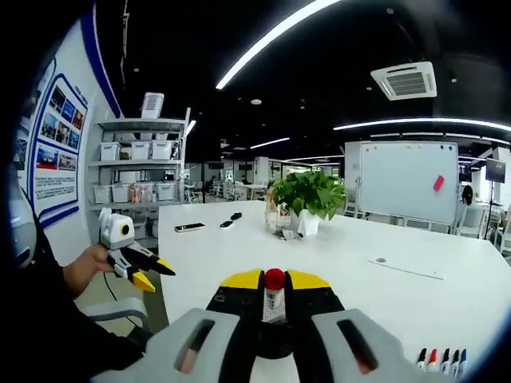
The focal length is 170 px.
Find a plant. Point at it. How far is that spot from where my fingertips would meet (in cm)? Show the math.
Where the fingertips would meet: pixel (281, 263), depth: about 12.8 cm
Plant: pixel (311, 191), depth: about 69.6 cm
Forward = object depth - fingertip depth = 69.6 - 12.8 = 56.8 cm
Right of the fingertips: about 17.4 cm
Down from the fingertips: about -7.2 cm
Straight-line distance = sqrt(forward^2 + right^2 + down^2) = sqrt(56.8^2 + 17.4^2 + (-7.2)^2) = 59.8 cm
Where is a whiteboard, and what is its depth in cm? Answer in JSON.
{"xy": [400, 171], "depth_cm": 99.2}
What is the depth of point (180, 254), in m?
0.506
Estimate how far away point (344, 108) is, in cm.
298.9
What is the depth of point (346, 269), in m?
0.435
